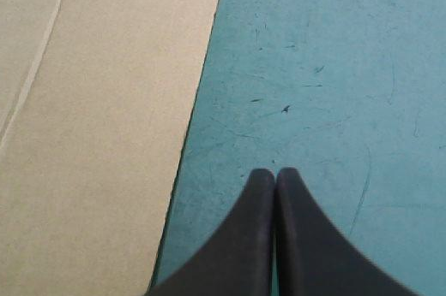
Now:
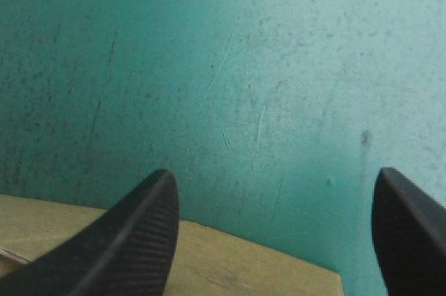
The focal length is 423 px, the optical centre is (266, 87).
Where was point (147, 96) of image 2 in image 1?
out of view
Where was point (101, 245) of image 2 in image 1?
on the gripper
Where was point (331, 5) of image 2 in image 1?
out of view
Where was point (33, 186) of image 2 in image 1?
out of view
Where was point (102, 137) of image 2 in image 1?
out of view
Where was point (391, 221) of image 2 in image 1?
on the gripper
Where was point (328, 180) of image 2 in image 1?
out of view
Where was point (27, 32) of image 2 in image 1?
out of view
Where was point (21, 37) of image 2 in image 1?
out of view
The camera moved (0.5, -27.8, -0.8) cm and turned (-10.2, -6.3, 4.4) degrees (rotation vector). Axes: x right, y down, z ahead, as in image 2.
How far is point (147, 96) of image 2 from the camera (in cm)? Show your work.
Match in image 1: out of view, so can't triangulate
Depth by eye ~ 31.0 cm
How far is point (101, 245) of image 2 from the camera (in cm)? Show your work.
Match in image 1: it moves with the camera, so can't triangulate
Depth by eye ~ 8.0 cm
